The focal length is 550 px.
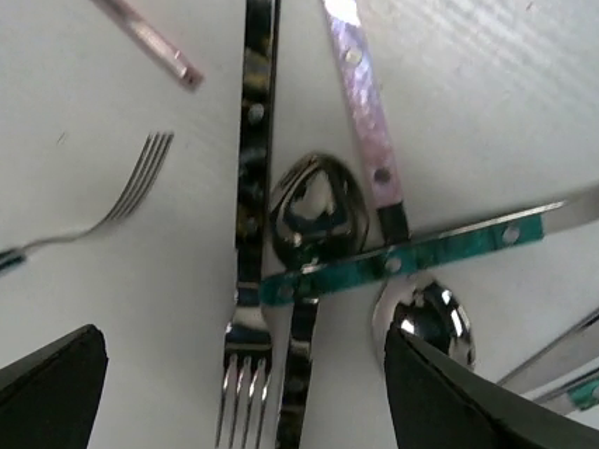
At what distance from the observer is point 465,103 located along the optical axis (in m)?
0.220

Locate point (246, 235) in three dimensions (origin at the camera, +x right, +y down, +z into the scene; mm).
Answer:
(-23, 5, 234)

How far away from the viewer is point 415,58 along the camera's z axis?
0.714 feet

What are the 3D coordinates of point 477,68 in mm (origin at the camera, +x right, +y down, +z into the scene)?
(67, -58, 216)

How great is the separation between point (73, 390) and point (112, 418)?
183mm

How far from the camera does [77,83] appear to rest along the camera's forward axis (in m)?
0.234

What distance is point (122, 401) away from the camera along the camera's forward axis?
0.911 feet

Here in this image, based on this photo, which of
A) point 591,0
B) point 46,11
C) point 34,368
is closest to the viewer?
point 34,368

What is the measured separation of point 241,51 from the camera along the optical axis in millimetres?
223

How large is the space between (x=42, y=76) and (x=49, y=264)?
87 millimetres

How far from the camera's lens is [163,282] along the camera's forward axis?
25.5 centimetres

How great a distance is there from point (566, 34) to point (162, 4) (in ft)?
0.499

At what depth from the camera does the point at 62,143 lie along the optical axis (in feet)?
0.793

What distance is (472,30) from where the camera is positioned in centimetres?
21.3

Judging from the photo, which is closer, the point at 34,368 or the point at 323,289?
the point at 34,368

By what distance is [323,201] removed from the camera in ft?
0.693

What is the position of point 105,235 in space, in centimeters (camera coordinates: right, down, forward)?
(-9.0, 0.5, 25.2)

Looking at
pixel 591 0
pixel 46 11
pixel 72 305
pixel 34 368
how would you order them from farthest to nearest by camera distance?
pixel 72 305
pixel 46 11
pixel 591 0
pixel 34 368

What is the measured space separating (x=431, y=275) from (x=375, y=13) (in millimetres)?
108

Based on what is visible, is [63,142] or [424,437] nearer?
[424,437]

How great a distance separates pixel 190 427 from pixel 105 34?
19.2cm

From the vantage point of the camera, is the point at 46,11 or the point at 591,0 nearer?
the point at 591,0

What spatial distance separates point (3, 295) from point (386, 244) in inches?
7.55
